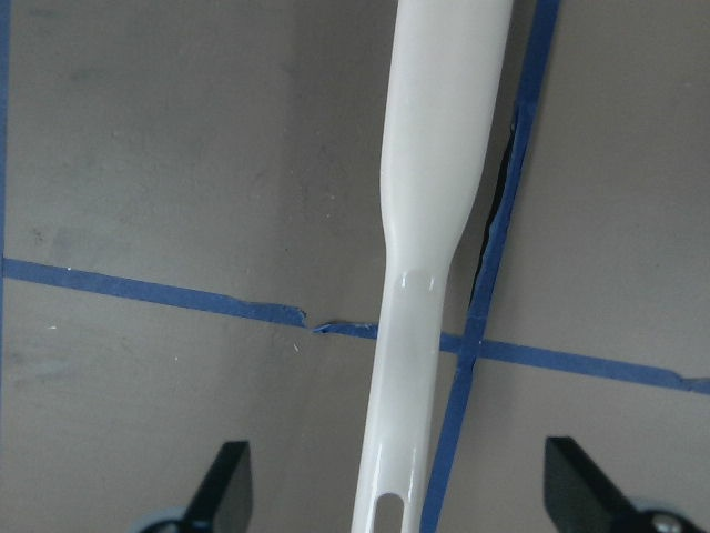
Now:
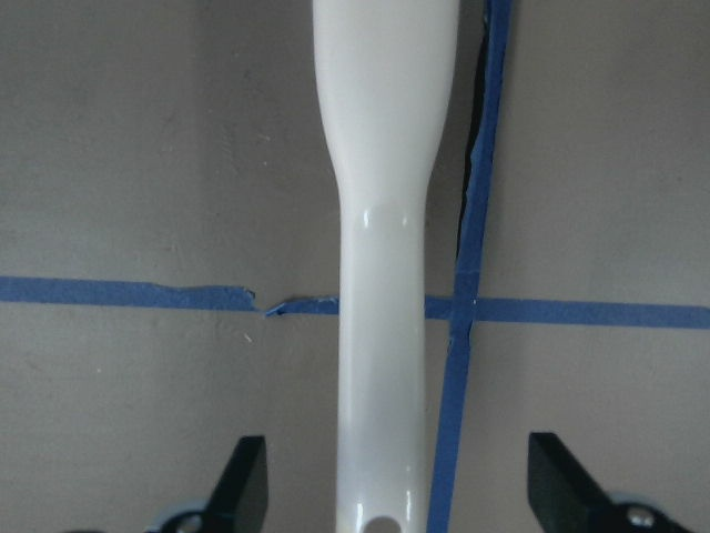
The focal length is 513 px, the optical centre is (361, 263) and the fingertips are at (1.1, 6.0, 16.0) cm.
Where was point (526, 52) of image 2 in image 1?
[542, 154]
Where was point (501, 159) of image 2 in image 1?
[514, 233]
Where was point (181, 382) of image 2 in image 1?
[238, 376]
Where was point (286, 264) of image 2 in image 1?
[334, 294]
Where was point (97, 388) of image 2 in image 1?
[172, 371]
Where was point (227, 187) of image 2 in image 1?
[297, 230]
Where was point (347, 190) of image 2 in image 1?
[393, 255]
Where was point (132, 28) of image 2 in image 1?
[241, 105]
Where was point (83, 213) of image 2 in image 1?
[184, 237]
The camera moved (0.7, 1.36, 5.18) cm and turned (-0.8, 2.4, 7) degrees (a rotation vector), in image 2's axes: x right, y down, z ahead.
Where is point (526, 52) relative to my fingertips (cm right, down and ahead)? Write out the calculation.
Match in image 1: (542, 154)
Lens distortion: small
Without the rotation = (542, 154) rotated by (0.8, -2.4, -7) degrees = (504, 128)
Disparity in y = 128 - 52 = 76 px
Pixels from centre = 128 - 263 = -135 px
Depth = (focal length * move down - pixels from centre * move ahead) / disparity = (513 * 1.36 - (-135) * 5.18) / 76 = (697.68 - (-699.3)) / 76 = 1396.98 / 76 = 18.4 cm
Right of the camera = (x - centre x) * depth / focal length = (526 - 361) * 18.4 / 513 = 5.9 cm
Down from the camera = (y - centre y) * depth / focal length = (52 - 263) * 18.4 / 513 = -7.6 cm
From the fingertips = (right, down, depth) - fingertips = (5.9, -7.6, 18.4) - (1.1, 6.0, 16.0) = (4.8, -13.6, 2.4) cm
Is that point where the fingertips would close? no
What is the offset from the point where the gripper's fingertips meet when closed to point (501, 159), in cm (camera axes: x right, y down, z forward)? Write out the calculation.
Match in image 1: (514, 233)
Lens distortion: small
Without the rotation = (514, 233) rotated by (0.8, -2.4, -7) degrees = (486, 209)
Disparity in y = 209 - 159 = 50 px
Pixels from centre = 209 - 263 = -54 px
Depth = (focal length * move down - pixels from centre * move ahead) / disparity = (513 * 1.36 - (-54) * 5.18) / 50 = (697.68 - (-279.72)) / 50 = 977.4 / 50 = 19.5 cm
Right of the camera = (x - centre x) * depth / focal length = (501 - 361) * 19.5 / 513 = 5.3 cm
Down from the camera = (y - centre y) * depth / focal length = (159 - 263) * 19.5 / 513 = -4.0 cm
From the fingertips = (right, down, depth) - fingertips = (5.3, -4.0, 19.5) - (1.1, 6.0, 16.0) = (4.2, -10.0, 3.5) cm
Is that point where the fingertips would close? no
